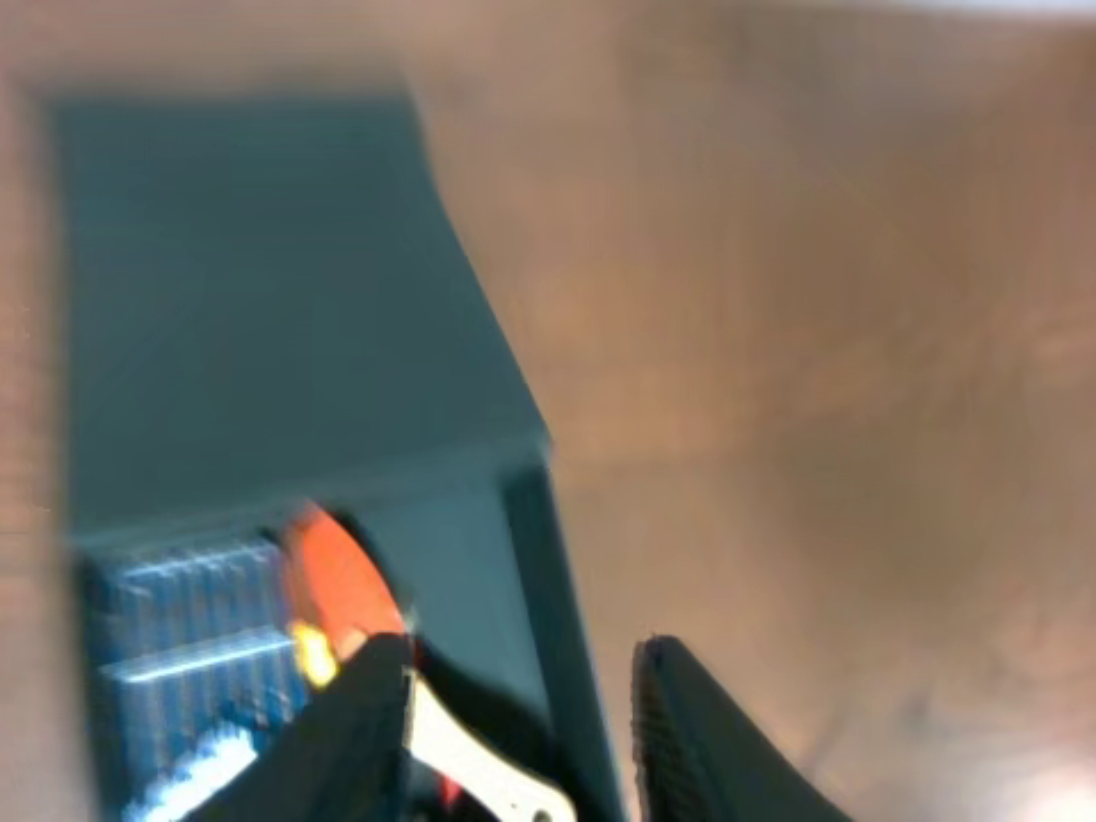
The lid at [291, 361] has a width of 0.182 meters.
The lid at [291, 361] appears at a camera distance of 0.321 meters.
